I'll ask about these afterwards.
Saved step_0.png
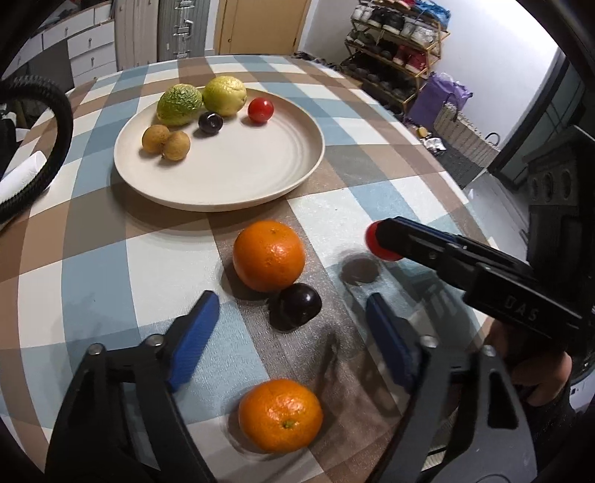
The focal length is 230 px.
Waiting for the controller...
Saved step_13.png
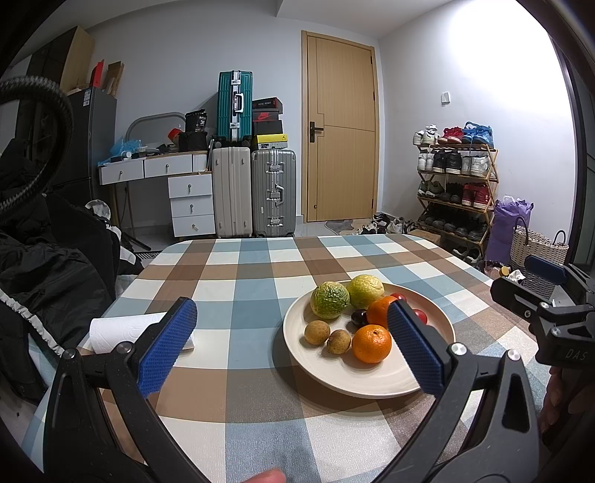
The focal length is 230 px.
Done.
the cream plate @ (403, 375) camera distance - 17.4 centimetres.
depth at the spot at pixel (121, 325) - 17.7 centimetres.
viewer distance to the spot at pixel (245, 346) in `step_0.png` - 12.0 centimetres.
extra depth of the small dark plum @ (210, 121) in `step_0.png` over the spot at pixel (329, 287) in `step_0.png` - 4.2 centimetres.
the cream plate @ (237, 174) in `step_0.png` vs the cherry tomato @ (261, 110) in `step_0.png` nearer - The cream plate.
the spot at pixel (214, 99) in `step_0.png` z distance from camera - 20.0 centimetres.
